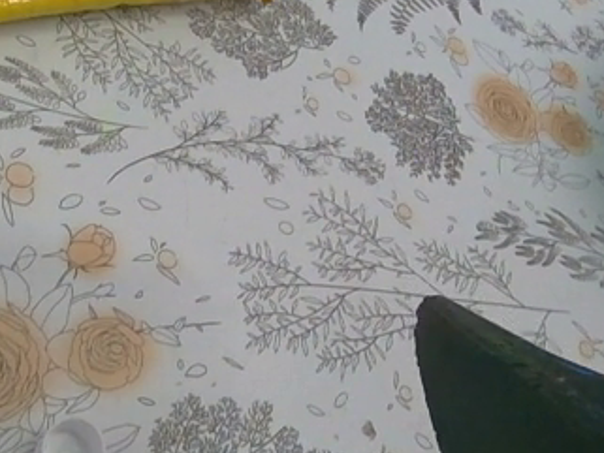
1. The small white cap sits on which side of the fingers, left or right?
left
2. If the gripper moves 3.6 cm in the direction it points, is it still short of the small white cap, or not?
Nope
